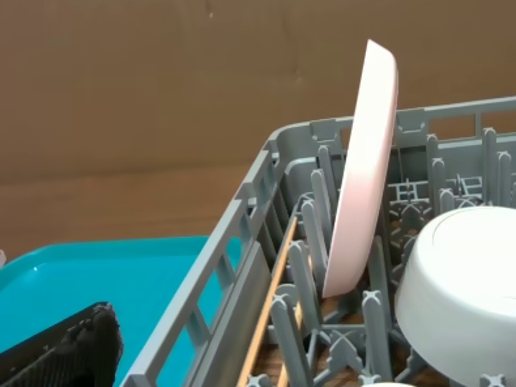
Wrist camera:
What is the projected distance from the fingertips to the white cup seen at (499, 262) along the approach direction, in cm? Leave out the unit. 11.0
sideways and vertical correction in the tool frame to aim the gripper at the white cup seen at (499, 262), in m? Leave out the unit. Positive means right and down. 0.093, 0.064
